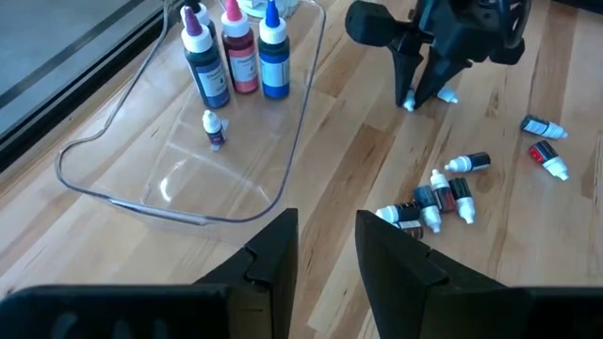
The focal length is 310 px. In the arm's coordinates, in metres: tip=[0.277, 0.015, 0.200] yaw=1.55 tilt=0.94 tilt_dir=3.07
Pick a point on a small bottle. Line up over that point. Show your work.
Small bottle: pixel (543, 153)
Where the gripper would land: (299, 314)
Offset right in the picture ≈ 0.278 m
Offset up in the picture ≈ 0.166 m
Picture right, in the arm's axes = (cos(yaw), sin(yaw)) = (cos(1.55), sin(1.55)) = (0.021, 1.000)
Picture up, in the arm's axes = (-sin(yaw), cos(yaw)) = (-1.000, 0.021)
Move = offset right * picture right + offset up * picture up = 0.278 * (0.021, 1.000) + 0.166 * (-1.000, 0.021) = (-0.160, 0.281) m
New position = tip + move = (0.277, 0.015) + (-0.160, 0.281) = (0.117, 0.296) m
Length of the move = sqrt((-0.160)^2 + 0.281^2) = 0.323 m
Lined up to begin with (within 0.02 m)? 0.323 >= 0.02, so no
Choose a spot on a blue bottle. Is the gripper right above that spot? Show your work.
Blue bottle: pixel (273, 41)
Where the gripper would land: (299, 314)
Offset right in the picture ≈ -0.036 m
Offset up in the picture ≈ 0.241 m
Picture right, in the arm's axes = (cos(yaw), sin(yaw)) = (cos(1.55), sin(1.55)) = (0.021, 1.000)
Picture up, in the arm's axes = (-sin(yaw), cos(yaw)) = (-1.000, 0.021)
Move = offset right * picture right + offset up * picture up = -0.036 * (0.021, 1.000) + 0.241 * (-1.000, 0.021) = (-0.242, -0.031) m
New position = tip + move = (0.277, 0.015) + (-0.242, -0.031) = (0.035, -0.016) m
Length of the move = sqrt((-0.242)^2 + (-0.031)^2) = 0.244 m
Lined up (within 0.02 m)? 0.244 >= 0.02, so no
